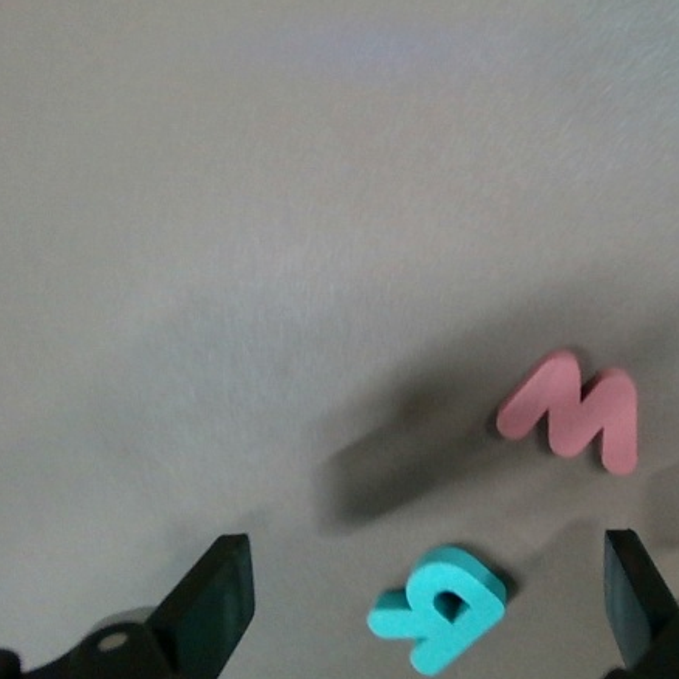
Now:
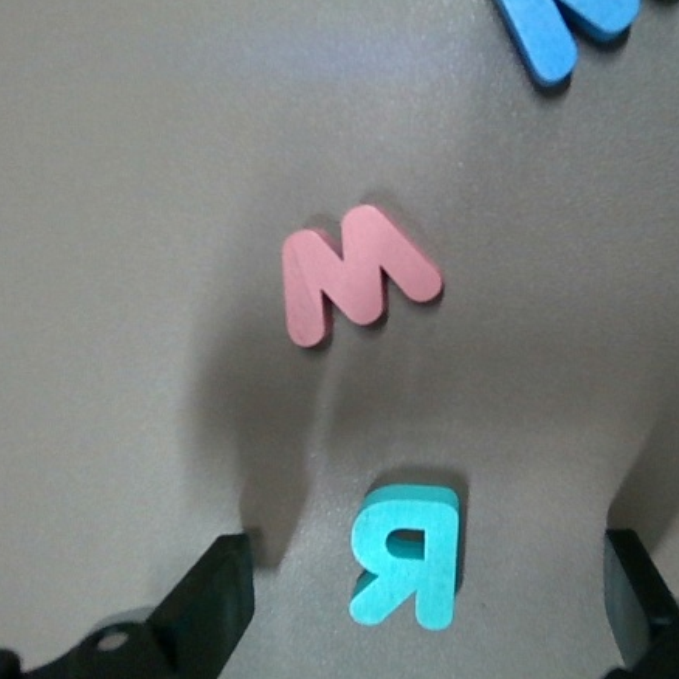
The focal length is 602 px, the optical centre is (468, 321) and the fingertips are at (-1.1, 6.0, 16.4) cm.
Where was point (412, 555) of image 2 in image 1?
[443, 610]
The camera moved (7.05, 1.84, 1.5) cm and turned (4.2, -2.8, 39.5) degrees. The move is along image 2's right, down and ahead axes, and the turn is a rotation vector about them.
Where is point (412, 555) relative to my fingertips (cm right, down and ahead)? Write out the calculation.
Match in image 1: (443, 610)
Lens distortion: small
With the camera's turn undone = (443, 610) rotated by (-4.2, 2.8, -39.5) degrees = (683, 602)
Disparity in x = 683 − 412 = 271 px
Pixels from centre = 683 − 468 = 215 px
Depth = (focal length × move right − pixels from centre × move ahead) ÷ disparity = (602 × 7.05 − 215 × 1.5) ÷ 271 = (4244.1 − 322.5) ÷ 271 = 3921.6 ÷ 271 = 14.5 cm
Right of the camera = (x − centre x) × depth ÷ focal length = (412 − 468) × 14.5 ÷ 602 = -1.3 cm
Down from the camera = (y − centre y) × depth ÷ focal length = (555 − 321) × 14.5 ÷ 602 = 5.6 cm
From the fingertips = (right, down, depth) − fingertips = (-1.3, 5.6, 14.5) − (-1.1, 6.0, 16.4) = (-0.2, -0.4, -1.9) cm
If I closed now, would that point be between the fingertips? yes
